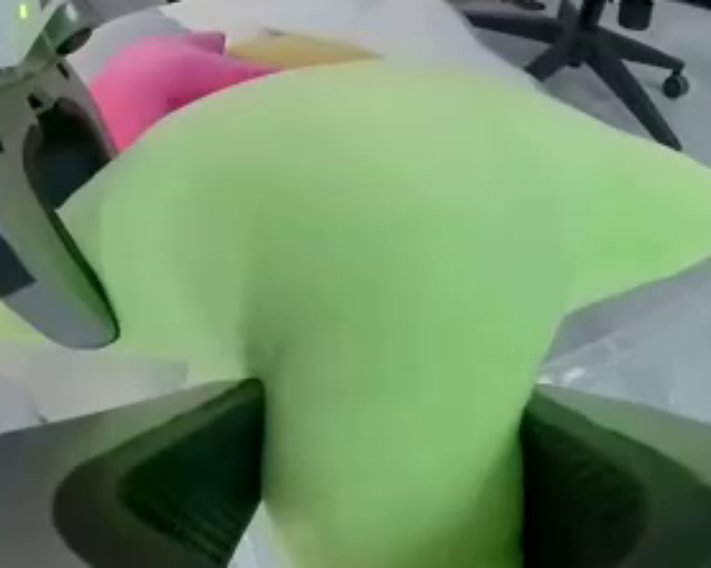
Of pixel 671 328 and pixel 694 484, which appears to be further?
pixel 671 328

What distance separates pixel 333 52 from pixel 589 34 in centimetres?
57.1

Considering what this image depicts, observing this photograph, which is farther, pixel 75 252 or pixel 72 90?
pixel 72 90

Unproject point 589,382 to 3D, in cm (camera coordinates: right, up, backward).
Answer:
(32.9, -15.6, -51.2)

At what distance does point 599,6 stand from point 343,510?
0.941m

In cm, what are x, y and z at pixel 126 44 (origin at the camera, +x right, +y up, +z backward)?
(-46.5, 43.9, -60.9)

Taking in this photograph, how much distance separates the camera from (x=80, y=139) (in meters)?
0.167

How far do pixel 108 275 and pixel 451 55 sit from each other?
0.538 m

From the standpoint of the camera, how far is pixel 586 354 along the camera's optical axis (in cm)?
53.0

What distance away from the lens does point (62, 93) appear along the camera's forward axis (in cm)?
14.2

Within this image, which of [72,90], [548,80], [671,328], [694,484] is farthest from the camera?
[548,80]

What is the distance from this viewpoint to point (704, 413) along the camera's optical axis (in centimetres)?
44.8

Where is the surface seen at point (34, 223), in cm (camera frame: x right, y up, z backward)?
(-11.4, 1.5, -11.7)

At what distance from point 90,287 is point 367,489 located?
124 millimetres

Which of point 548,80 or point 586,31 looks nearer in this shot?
point 586,31

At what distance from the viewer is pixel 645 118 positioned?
59.9 cm

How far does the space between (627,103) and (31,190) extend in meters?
0.902

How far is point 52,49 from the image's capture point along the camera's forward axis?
112mm

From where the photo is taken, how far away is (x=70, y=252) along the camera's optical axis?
0.436 ft

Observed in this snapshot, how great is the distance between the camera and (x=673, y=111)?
73.2 cm

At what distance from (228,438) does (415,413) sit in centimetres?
4.0

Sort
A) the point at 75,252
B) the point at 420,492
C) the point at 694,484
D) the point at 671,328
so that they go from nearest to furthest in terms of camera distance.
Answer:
the point at 694,484 → the point at 420,492 → the point at 75,252 → the point at 671,328

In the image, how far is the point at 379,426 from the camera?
0.270 feet
